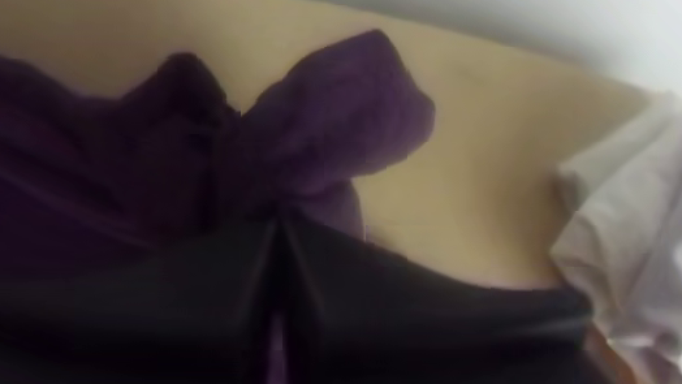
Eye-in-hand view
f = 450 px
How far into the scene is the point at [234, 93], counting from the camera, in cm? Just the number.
31.0
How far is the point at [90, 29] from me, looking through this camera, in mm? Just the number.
328
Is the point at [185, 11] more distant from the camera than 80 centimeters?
no
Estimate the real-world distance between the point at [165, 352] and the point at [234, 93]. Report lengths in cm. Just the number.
29.1
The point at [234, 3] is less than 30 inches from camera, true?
yes
